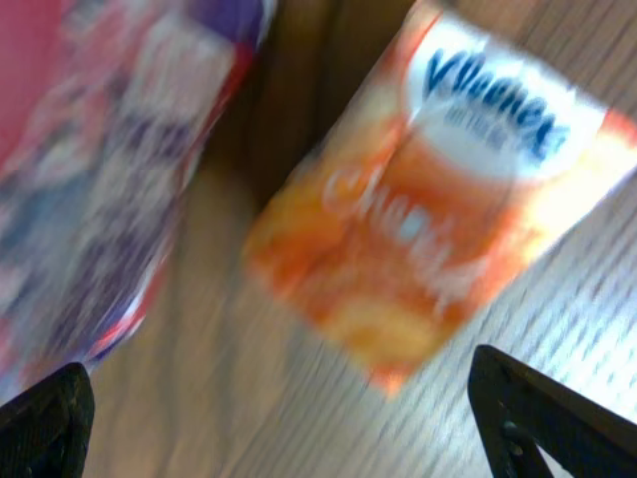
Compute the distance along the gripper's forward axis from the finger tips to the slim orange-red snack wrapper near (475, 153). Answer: 13 mm
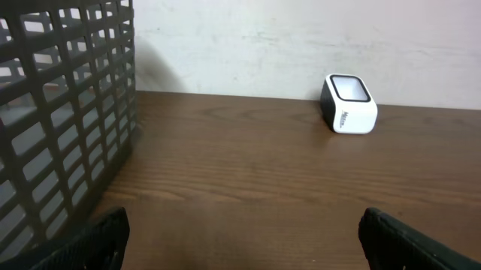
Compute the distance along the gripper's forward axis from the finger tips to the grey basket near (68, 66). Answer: 129 mm
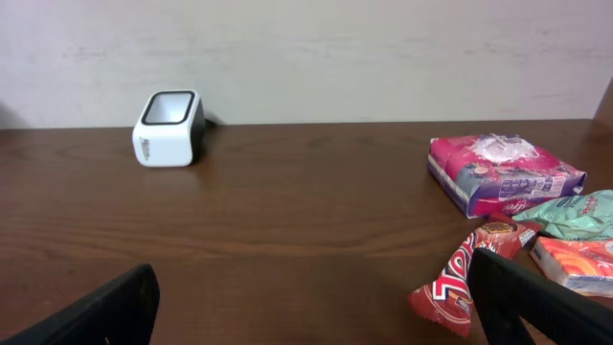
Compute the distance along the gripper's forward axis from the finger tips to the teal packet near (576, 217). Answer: 186 mm
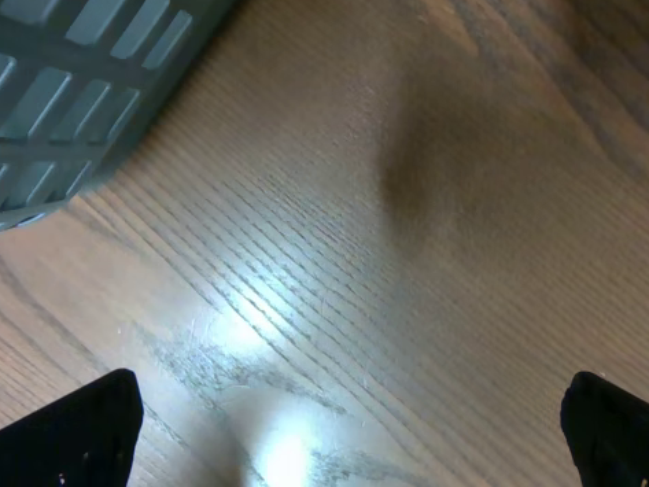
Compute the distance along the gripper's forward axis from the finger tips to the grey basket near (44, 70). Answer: 64 mm
